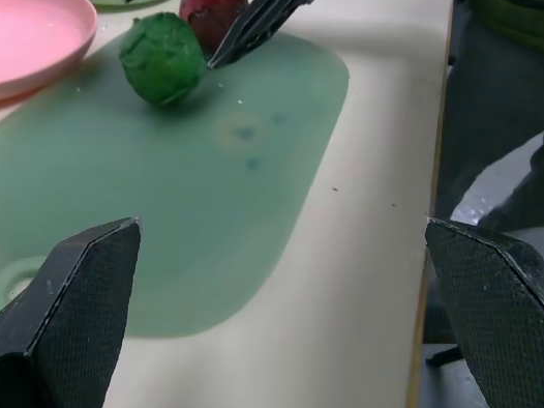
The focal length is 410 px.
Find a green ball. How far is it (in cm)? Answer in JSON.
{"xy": [160, 55], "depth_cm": 25.2}
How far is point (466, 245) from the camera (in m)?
0.084
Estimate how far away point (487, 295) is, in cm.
7.6
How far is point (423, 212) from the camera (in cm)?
24.4
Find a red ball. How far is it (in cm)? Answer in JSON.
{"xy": [214, 2], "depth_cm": 31.1}
